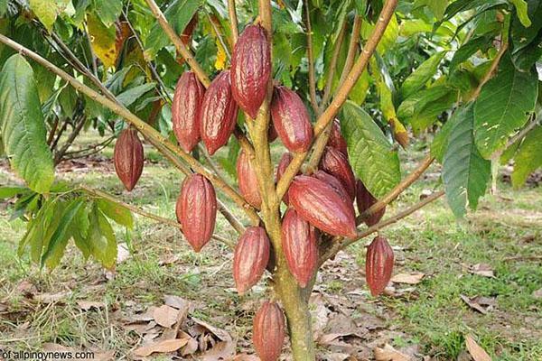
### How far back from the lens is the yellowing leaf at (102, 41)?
Around 9.4 ft

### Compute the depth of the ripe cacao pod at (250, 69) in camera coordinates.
Around 6.5 ft

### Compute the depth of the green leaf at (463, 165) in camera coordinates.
Around 6.6 ft

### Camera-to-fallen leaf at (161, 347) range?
Around 9.3 ft

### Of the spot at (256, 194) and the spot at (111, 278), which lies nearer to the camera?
The spot at (256, 194)

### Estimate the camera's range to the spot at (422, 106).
Around 7.5 ft

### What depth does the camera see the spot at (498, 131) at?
Around 6.3 ft

